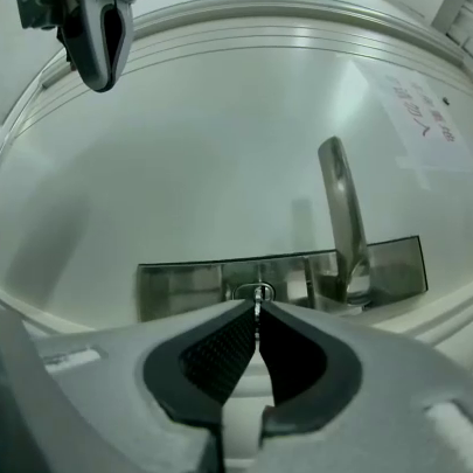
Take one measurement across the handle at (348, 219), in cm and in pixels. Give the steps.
Actual span ≈ 2.2 cm
Edge pixels: (331, 222), (361, 218)
Apparent span = √((361 − 331)² + (222 − 218)²) = 30 px
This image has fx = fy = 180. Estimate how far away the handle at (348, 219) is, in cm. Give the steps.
Depth = focal length × actual span / apparent span = 180 × 2.2 / 30 = 13.2 cm
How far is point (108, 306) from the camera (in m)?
0.15
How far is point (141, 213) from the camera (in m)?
0.19
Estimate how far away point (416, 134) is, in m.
0.23
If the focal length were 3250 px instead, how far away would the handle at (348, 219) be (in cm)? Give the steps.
Depth = focal length × actual span / apparent span = 3250 × 2.2 / 30 = 238.3 cm
